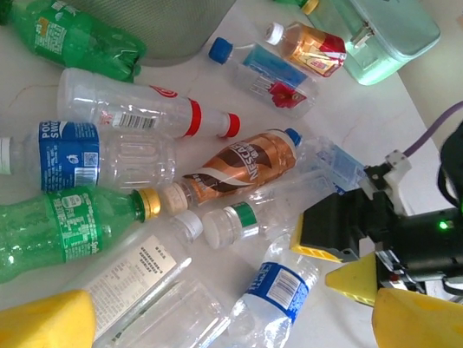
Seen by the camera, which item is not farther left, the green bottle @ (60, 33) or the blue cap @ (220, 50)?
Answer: The blue cap.
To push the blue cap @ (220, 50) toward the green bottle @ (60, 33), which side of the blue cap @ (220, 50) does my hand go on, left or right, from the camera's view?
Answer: Right.
